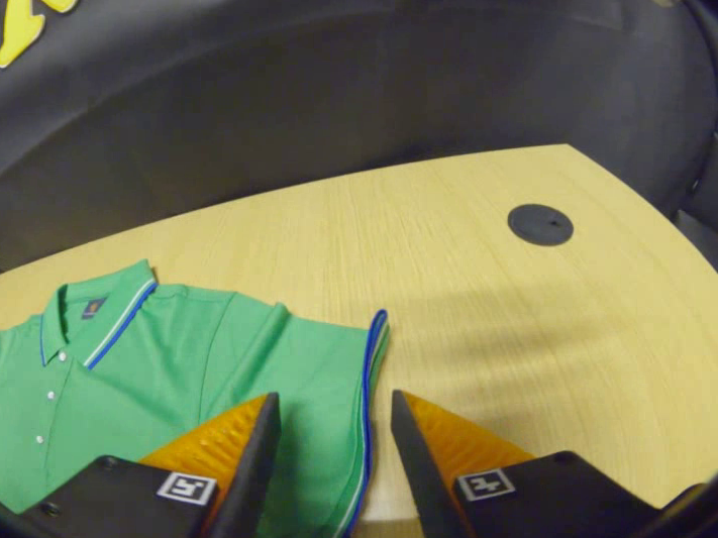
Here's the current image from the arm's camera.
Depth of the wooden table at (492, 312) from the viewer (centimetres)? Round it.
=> 18cm
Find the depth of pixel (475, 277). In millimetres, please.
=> 199mm
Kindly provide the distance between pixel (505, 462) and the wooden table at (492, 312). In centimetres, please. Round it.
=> 11cm
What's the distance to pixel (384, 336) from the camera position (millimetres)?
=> 174mm
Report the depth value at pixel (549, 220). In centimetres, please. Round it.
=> 22cm
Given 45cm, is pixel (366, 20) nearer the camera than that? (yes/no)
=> yes
